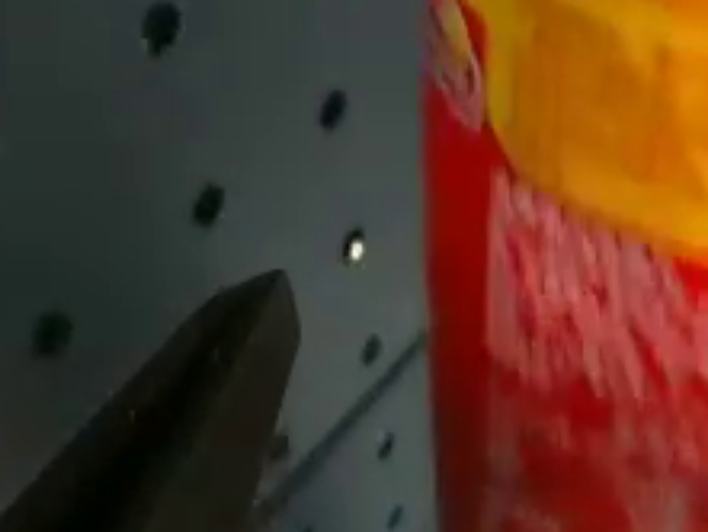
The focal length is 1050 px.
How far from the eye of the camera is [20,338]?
12.1 cm

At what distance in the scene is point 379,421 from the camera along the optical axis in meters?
0.195

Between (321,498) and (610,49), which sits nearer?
(610,49)

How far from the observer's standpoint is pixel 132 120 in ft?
0.403

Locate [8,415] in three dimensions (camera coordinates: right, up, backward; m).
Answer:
(-0.036, -0.016, -0.124)

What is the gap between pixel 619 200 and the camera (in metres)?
0.065

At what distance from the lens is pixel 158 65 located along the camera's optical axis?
0.403 ft

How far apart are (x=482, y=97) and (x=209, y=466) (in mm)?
48

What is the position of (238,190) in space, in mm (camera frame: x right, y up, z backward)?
(-13, 9, -141)

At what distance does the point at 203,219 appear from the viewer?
13.9cm

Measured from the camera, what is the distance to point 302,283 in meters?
0.160

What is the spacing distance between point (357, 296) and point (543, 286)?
100 millimetres

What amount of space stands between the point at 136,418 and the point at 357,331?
3.14 inches

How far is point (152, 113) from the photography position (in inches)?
4.90

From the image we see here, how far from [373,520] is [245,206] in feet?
0.285

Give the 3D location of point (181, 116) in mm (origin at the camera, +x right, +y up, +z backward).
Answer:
(-18, 16, -128)

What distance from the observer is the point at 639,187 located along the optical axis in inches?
2.49

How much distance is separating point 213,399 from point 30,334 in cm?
2.9

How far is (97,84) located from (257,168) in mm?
29
